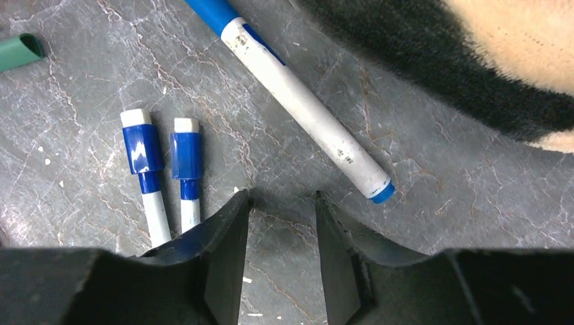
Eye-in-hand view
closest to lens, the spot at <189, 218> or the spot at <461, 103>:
spot at <461, 103>
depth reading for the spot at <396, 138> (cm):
15.4
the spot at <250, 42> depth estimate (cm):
13.6
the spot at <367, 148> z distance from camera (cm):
15.4
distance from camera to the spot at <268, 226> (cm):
15.5
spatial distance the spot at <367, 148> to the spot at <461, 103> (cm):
5.9
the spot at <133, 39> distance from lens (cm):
15.0
